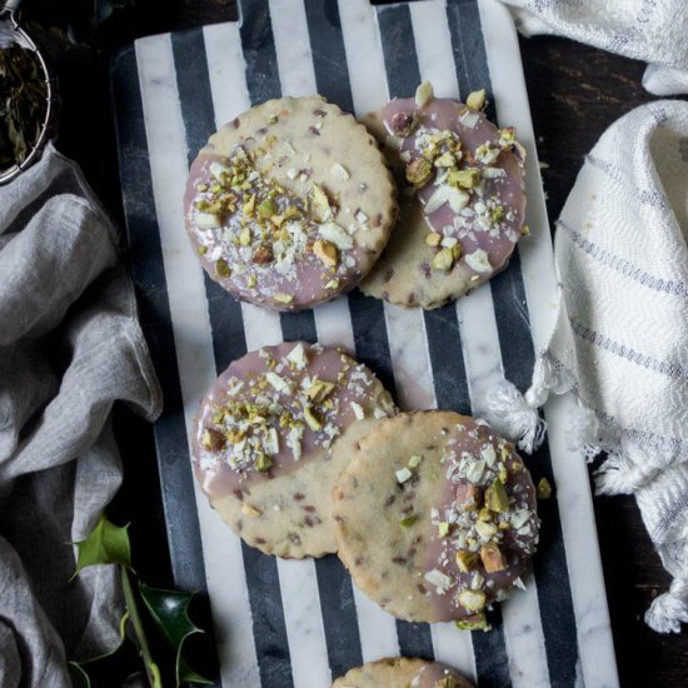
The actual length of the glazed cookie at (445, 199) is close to 68 millimeters.
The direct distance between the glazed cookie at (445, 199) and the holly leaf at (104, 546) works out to 157 millimeters.
